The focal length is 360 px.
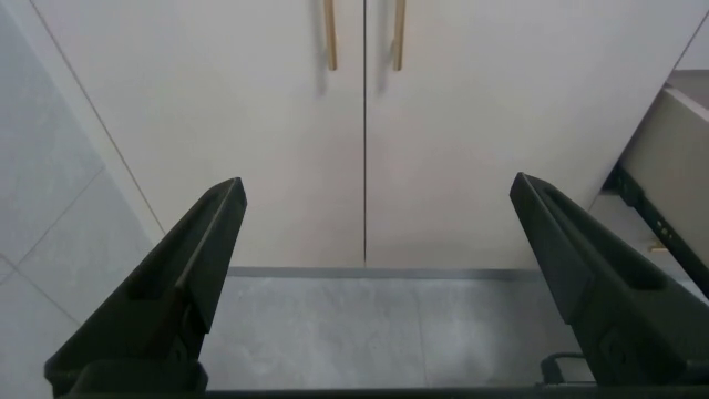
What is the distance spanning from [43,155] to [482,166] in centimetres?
64.5

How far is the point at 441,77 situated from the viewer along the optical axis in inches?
18.48

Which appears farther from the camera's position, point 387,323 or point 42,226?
point 387,323

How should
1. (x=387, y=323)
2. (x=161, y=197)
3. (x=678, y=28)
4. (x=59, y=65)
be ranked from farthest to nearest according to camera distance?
(x=387, y=323)
(x=161, y=197)
(x=59, y=65)
(x=678, y=28)

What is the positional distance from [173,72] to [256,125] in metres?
0.13

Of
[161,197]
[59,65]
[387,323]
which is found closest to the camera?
[59,65]

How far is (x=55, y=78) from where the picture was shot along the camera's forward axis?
0.49m

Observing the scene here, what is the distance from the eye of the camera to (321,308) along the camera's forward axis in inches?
32.09

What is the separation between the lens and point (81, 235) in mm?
548

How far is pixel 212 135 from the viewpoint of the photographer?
54.9 centimetres

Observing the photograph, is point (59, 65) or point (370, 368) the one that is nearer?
point (59, 65)

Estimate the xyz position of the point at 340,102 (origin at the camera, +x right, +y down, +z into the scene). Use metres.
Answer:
(-0.018, -0.141, 0.502)

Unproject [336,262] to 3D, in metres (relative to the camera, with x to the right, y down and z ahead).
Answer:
(-0.037, 0.127, 0.761)

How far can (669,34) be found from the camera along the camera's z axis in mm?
421

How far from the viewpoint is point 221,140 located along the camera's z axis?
555 millimetres

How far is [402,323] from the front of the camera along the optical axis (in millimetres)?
788

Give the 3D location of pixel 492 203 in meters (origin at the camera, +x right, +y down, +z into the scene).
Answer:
(0.246, 0.001, 0.627)

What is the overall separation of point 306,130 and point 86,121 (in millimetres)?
342

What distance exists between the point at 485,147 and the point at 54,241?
652 millimetres

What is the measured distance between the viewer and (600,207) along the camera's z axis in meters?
0.62

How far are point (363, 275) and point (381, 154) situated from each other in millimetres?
391

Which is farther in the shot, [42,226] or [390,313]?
[390,313]

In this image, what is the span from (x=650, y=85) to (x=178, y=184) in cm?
73.4
